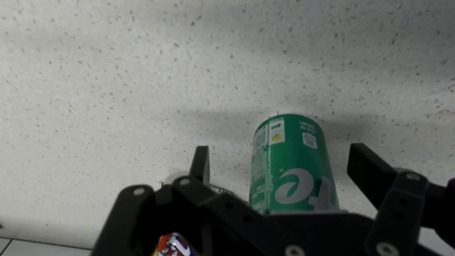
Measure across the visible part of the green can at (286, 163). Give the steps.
Real size ≈ 5.5 cm
Opposite edges: (251, 165), (329, 161)
Size in pixels = √((329 - 251)² + (165 - 161)²) = 78 px
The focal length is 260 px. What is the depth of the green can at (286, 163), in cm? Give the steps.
Depth = focal length · real size / size in pixels = 260 · 5.5 / 78 = 18.3 cm
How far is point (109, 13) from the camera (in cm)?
17.0
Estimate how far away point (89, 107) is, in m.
0.227
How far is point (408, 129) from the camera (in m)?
0.202
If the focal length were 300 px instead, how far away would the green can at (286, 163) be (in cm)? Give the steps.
Depth = focal length · real size / size in pixels = 300 · 5.5 / 78 = 21.2 cm
